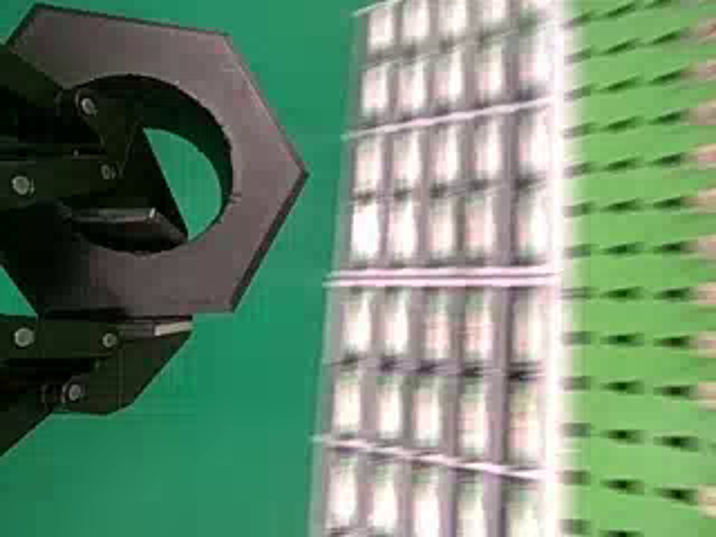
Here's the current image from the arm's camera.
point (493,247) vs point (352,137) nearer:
point (493,247)
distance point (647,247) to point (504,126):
214 mm
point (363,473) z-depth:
458 mm
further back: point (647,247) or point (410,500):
point (647,247)
